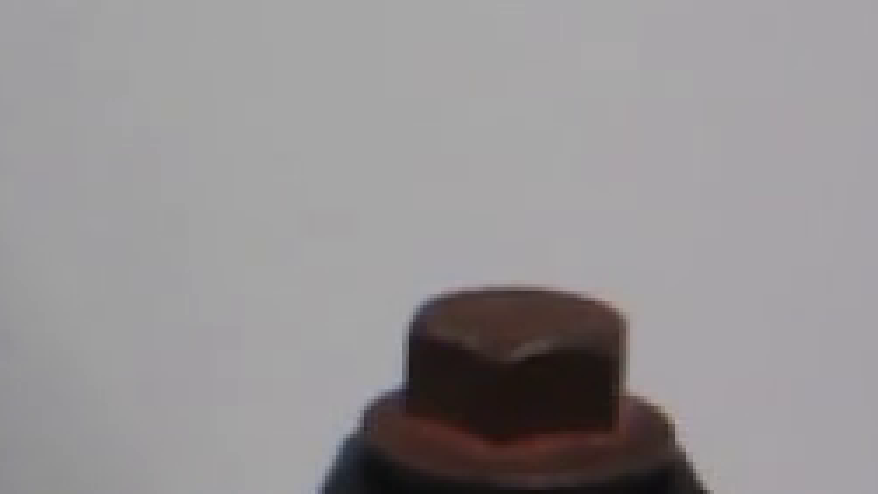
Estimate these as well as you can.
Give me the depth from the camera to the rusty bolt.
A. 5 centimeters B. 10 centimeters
B
